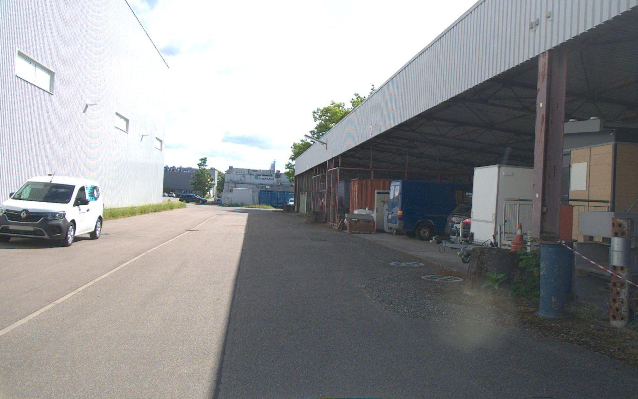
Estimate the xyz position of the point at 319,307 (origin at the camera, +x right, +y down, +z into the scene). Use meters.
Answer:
(0.01, 1.45, 7.74)

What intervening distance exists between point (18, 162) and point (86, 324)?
18841 millimetres

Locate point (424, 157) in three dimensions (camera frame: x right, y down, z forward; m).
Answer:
(7.67, -2.90, 39.94)

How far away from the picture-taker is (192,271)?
11.4m

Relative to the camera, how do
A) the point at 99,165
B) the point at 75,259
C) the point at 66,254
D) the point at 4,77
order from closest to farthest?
the point at 75,259 → the point at 66,254 → the point at 4,77 → the point at 99,165

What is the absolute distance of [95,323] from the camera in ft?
22.4

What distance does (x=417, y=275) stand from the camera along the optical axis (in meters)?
11.2

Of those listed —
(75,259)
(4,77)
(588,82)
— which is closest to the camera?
(75,259)

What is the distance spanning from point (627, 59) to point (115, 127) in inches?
1290

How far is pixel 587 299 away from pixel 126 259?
9.91m

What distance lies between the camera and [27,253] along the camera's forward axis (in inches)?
513

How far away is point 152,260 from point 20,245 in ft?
12.7

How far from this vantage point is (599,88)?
55.5ft

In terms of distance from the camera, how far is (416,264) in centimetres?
1333

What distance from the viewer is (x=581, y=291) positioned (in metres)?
8.50

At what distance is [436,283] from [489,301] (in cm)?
195

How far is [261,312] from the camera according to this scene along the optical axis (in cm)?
750

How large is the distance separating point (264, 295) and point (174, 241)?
37.2 feet

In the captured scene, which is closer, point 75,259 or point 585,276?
point 585,276

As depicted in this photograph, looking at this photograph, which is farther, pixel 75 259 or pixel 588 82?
pixel 588 82

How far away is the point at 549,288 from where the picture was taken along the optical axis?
735 centimetres

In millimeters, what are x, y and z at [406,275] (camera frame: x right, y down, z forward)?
(1798, 1488, 11339)

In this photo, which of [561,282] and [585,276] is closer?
[561,282]
